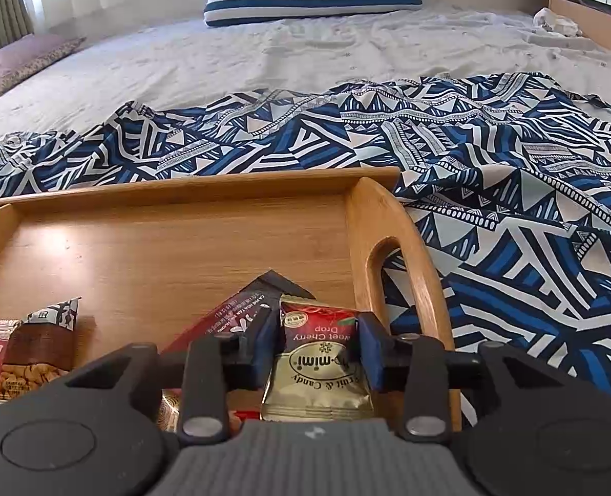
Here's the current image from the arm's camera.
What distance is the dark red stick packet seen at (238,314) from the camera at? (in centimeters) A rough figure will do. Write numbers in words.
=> eighteen centimetres
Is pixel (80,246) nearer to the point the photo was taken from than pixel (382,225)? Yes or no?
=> no
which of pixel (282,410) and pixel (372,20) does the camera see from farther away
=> pixel (372,20)
